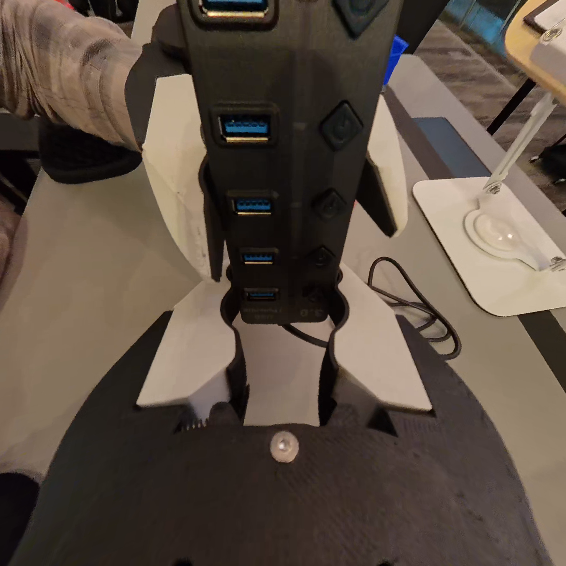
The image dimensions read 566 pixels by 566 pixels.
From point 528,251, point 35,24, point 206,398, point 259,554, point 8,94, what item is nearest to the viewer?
point 259,554

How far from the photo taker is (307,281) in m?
0.10

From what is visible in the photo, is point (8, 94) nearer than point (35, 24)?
No

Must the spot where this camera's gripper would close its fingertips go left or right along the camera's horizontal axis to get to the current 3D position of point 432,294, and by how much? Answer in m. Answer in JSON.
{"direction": "right", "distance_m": 0.181}

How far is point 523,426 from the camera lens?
22.8 cm

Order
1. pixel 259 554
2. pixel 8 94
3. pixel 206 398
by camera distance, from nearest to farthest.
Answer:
pixel 259 554 < pixel 206 398 < pixel 8 94

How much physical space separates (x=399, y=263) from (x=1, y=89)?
48.8 cm

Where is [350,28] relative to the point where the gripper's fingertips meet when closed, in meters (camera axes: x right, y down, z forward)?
(0.014, -0.041, -0.101)

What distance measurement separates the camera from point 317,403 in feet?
0.74

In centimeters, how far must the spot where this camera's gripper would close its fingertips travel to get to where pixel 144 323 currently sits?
18.2

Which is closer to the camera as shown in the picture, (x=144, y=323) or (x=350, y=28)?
(x=350, y=28)

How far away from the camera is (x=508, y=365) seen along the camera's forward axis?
0.835 feet

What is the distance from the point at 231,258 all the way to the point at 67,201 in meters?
0.35

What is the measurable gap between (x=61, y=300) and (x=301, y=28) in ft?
1.05

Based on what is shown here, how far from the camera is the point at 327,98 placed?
0.06 m

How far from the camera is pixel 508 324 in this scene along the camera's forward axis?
277 mm

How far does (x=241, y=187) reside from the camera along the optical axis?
7.6cm

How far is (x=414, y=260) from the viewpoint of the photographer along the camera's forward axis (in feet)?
1.01

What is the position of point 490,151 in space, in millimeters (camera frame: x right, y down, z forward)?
(380, -241, 434)

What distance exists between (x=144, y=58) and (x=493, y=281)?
1.283 feet

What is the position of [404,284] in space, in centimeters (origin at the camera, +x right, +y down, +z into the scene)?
(14.9, 0.2, 29.2)

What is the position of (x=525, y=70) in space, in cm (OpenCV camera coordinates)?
(24.5, -21.6, 24.1)

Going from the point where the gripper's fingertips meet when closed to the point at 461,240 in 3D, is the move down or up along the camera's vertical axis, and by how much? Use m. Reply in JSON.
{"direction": "up", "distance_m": 0.044}

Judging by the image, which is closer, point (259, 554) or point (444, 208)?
point (259, 554)

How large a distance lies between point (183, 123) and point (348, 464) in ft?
0.38

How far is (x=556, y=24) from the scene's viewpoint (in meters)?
0.21

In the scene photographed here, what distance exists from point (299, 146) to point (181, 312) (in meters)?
0.07
